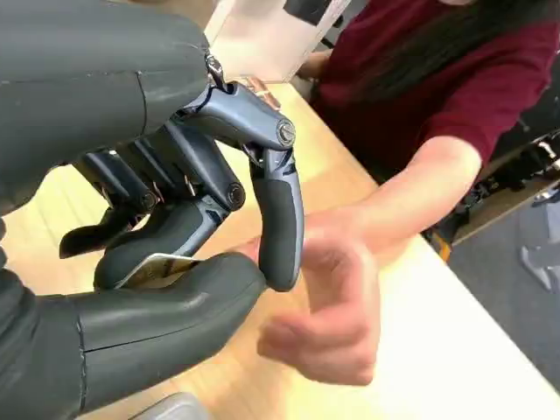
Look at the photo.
the surface at (490, 119) camera range - 0.479 metres
the surface at (465, 59) depth estimate - 0.539 metres
the surface at (481, 192) depth (from camera) - 1.994 metres
the surface at (445, 73) to the surface at (500, 106) dist - 0.105 metres
the surface at (445, 73) depth value - 0.556 metres
the surface at (480, 189) depth value - 2.001 metres
